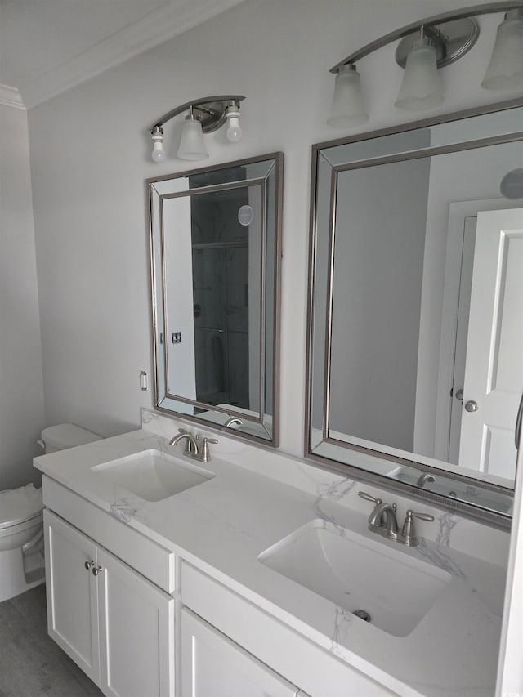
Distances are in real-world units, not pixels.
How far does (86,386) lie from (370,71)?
2.07 m

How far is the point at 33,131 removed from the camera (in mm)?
2754

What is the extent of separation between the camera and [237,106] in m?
1.64

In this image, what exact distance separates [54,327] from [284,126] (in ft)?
6.29

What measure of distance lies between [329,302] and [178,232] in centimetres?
81

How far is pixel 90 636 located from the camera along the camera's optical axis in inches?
68.6

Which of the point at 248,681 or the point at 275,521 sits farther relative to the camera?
the point at 275,521

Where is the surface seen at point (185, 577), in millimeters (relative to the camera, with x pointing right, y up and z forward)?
(-206, -623, 1313)

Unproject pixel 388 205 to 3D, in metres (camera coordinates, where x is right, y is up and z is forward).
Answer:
(0.36, 0.41, 1.37)

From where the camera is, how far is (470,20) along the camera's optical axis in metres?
1.16

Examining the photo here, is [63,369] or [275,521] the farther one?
[63,369]

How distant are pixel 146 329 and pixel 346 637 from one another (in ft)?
5.23

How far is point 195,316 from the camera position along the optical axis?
1995 millimetres

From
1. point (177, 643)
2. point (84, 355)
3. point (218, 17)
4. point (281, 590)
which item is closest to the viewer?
point (281, 590)

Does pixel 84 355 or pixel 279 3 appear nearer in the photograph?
pixel 279 3

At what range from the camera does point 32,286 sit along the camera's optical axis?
2.92 metres

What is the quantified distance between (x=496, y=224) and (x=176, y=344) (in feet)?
4.42

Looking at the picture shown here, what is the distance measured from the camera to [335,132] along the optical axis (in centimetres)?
147

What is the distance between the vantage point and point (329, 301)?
151 cm

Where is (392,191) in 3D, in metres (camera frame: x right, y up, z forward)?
(0.37, 0.44, 1.35)

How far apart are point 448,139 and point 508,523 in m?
0.99

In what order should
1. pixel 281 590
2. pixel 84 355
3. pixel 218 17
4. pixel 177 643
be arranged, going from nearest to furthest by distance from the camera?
pixel 281 590
pixel 177 643
pixel 218 17
pixel 84 355

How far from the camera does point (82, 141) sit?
2418mm
